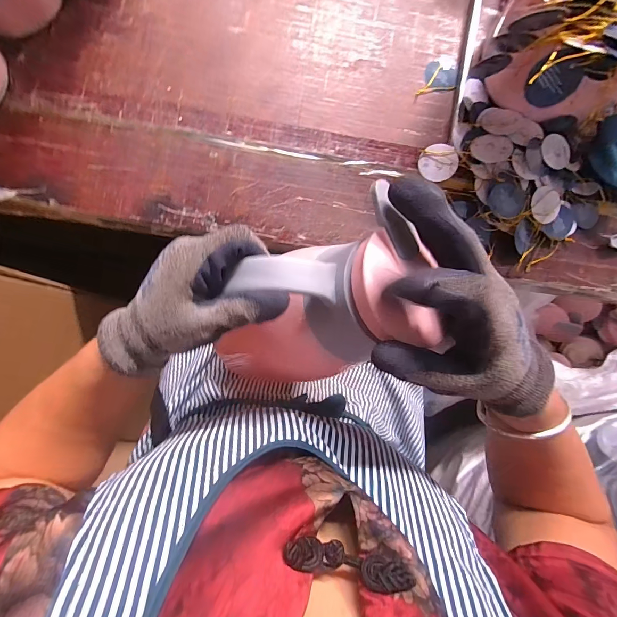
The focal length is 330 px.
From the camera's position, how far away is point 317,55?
1.554ft

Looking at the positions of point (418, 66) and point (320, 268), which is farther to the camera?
point (418, 66)

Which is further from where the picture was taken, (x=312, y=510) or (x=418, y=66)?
(x=418, y=66)

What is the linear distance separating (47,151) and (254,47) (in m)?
0.313

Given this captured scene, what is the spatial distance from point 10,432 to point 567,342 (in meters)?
1.021

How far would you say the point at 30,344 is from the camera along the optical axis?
0.470 metres

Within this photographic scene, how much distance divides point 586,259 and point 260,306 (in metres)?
0.538

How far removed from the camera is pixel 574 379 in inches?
24.20

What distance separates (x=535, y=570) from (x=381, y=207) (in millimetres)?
296

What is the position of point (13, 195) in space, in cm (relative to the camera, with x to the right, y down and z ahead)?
(-37.7, -14.5, 42.6)

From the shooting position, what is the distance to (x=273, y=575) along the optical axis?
16.4 centimetres

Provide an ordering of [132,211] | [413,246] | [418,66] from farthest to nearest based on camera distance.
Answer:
1. [418,66]
2. [132,211]
3. [413,246]

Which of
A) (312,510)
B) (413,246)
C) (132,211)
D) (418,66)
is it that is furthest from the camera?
(418,66)

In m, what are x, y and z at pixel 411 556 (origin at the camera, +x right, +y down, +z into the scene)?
(0.059, 0.142, 0.189)

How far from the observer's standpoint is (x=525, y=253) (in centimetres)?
48.0

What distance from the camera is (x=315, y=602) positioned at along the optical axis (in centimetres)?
18.4

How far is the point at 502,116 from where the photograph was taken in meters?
0.473

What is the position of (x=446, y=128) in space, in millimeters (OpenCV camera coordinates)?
(202, -264, 486)

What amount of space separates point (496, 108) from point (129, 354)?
56.4 centimetres

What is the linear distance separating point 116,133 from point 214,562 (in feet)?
1.657

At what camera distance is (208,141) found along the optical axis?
1.501 ft

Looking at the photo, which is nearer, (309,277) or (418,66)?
(309,277)

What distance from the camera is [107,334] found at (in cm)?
23.5
